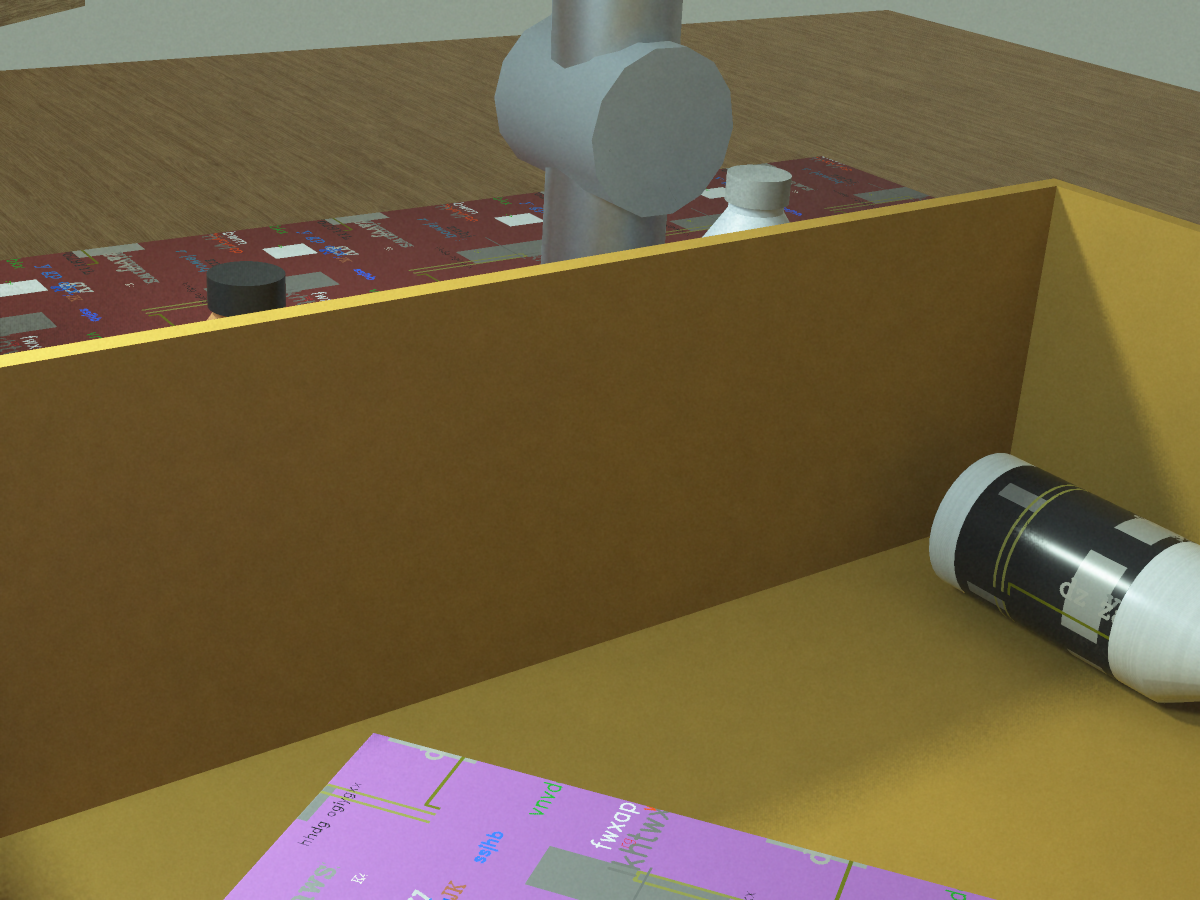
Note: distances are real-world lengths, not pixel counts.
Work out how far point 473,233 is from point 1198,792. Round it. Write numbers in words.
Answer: Seventy-three centimetres.
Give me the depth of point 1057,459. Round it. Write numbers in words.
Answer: Eighty-two centimetres.
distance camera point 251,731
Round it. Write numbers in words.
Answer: Sixty-two centimetres.
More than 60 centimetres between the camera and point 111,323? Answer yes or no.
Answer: Yes.
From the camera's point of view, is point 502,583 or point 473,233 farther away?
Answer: Point 473,233.
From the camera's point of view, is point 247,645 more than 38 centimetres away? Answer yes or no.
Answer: Yes.
